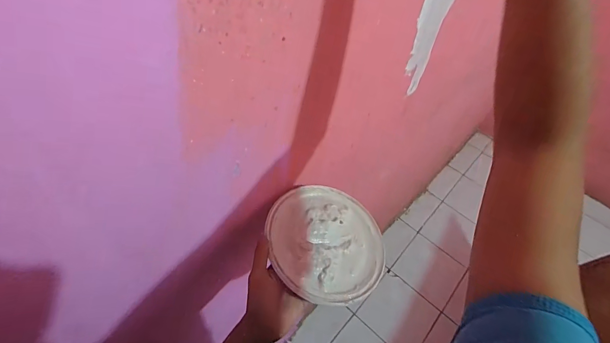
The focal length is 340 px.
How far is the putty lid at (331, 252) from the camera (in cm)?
49.0
